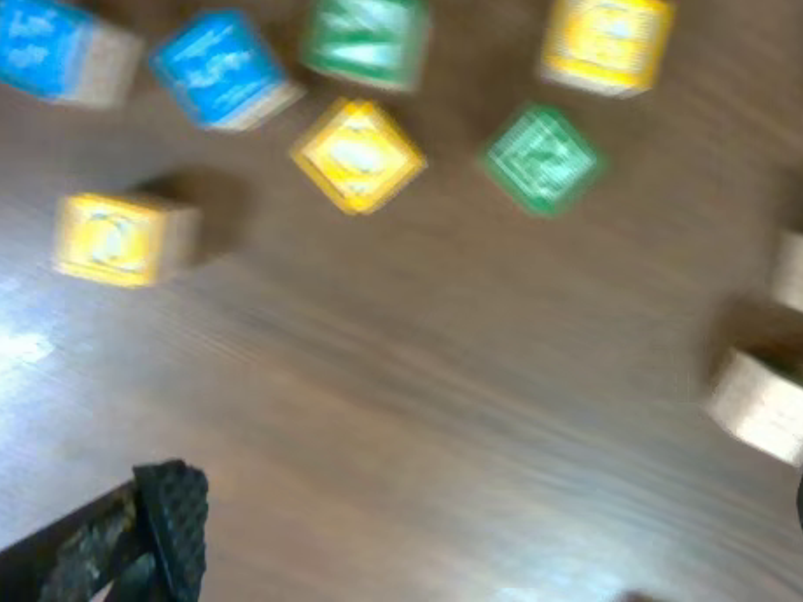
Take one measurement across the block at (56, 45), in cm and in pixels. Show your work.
True size ≈ 3.3 cm
Edges: (35, 94), (73, 8)
Size in the image = sqrt((73 - 35)^2 + (94 - 8)^2) = 94 px
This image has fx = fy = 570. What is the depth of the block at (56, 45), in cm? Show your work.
Distance = focal length * true size / size in the image = 570 * 3.3 / 94 = 20.0 cm
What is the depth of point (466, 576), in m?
0.28
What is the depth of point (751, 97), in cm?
23.4
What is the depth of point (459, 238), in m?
0.24
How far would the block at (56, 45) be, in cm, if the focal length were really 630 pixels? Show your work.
Distance = focal length * true size / size in the image = 630 * 3.3 / 94 = 22.1 cm
